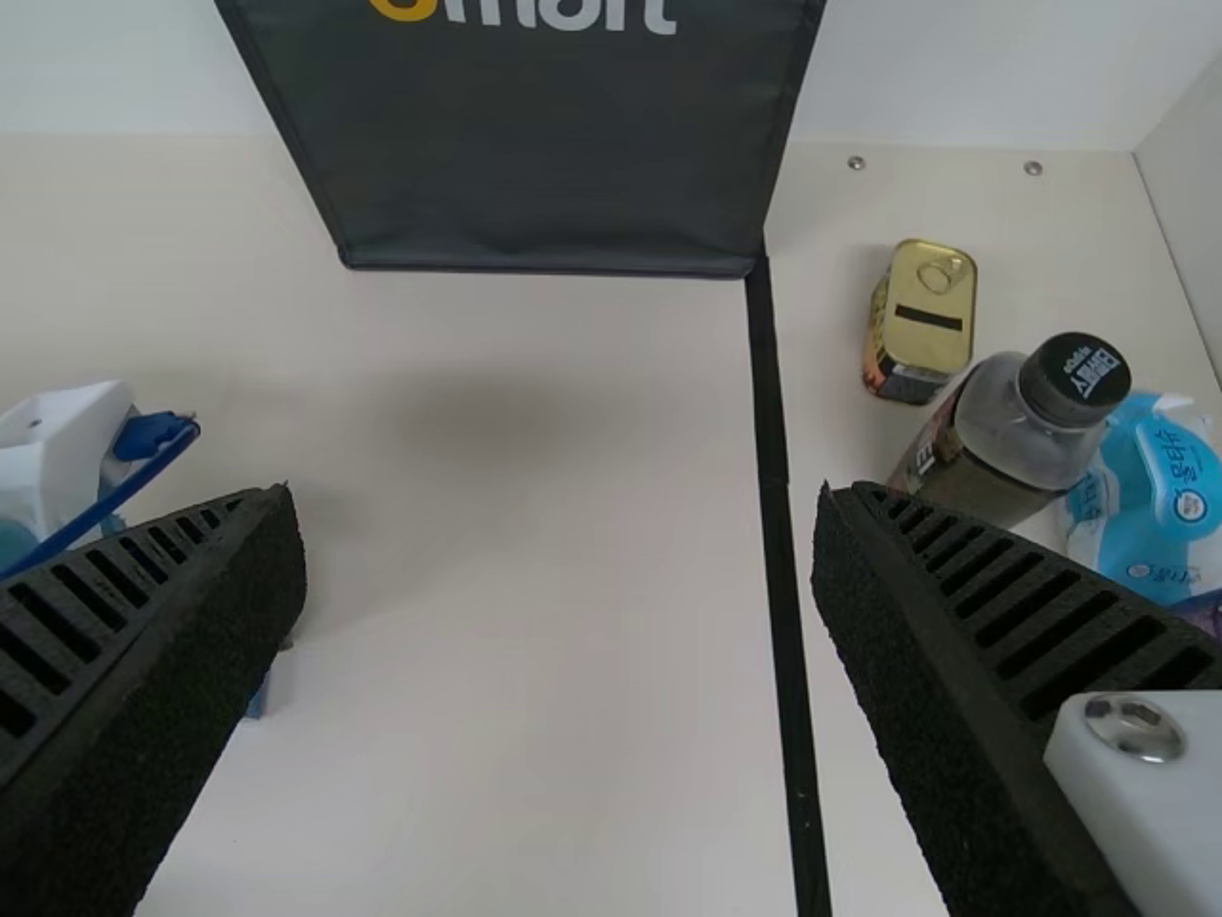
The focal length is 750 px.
Q: If this photo were mirrored by mistake, on which side of the blue-and-white pack would the black strip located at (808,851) appear, right or left?
A: right
Q: Which direction, right or left as seen in the image, should the black strip be nudged to get it farther from the bottle located at (1007,444)?
A: left
Q: If the picture were rotated 90 degrees to the right, would the gold lid sit above or below the blue-and-white pack?
A: above
Q: If this photo were printed on thin paper and viewed from the front, which side would the bottle located at (1007,444) be on, right or left?
A: right
